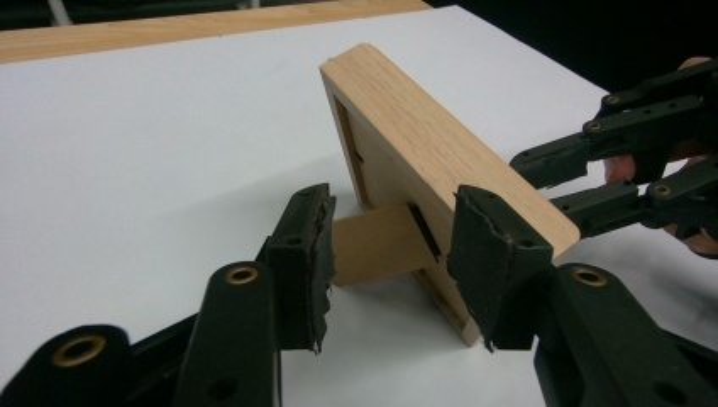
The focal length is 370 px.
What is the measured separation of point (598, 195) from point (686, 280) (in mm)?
197

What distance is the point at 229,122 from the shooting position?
29.5 cm

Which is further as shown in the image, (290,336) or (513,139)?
(513,139)

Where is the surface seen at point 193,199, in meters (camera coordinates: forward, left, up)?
(0.239, 0.108, 0.003)

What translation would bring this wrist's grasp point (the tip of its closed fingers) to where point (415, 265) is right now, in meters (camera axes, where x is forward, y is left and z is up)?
(0.063, -0.018, -0.022)

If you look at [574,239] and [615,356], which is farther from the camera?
[574,239]

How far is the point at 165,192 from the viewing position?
23.7cm

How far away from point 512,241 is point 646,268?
285 mm

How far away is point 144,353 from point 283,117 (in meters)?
0.269

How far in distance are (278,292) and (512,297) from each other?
4.8cm

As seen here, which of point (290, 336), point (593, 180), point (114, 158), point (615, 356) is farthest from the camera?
point (593, 180)

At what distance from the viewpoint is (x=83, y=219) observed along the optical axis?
21.3 centimetres

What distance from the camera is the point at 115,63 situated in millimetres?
317

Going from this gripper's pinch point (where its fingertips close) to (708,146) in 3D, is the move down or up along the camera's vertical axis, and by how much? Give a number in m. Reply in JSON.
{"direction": "up", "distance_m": 0.035}

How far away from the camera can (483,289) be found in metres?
0.085

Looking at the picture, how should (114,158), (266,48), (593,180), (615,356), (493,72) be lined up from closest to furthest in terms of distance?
(615,356), (114,158), (593,180), (266,48), (493,72)

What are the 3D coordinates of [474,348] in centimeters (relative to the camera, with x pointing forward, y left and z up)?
(20.9, -6.6, -8.2)

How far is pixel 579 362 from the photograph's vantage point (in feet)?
0.191

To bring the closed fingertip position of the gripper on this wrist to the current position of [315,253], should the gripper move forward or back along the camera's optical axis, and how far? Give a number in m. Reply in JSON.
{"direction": "back", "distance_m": 0.033}

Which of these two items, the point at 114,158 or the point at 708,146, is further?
the point at 114,158

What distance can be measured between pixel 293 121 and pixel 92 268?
181 mm

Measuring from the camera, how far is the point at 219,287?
0.070m

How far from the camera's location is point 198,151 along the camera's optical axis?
0.268 m

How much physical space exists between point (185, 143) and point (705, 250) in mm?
338

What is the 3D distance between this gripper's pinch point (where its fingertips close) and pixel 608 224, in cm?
11.4

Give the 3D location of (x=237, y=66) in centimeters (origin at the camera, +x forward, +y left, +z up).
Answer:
(35.2, 11.7, 13.2)

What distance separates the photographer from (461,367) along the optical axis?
7.86 inches
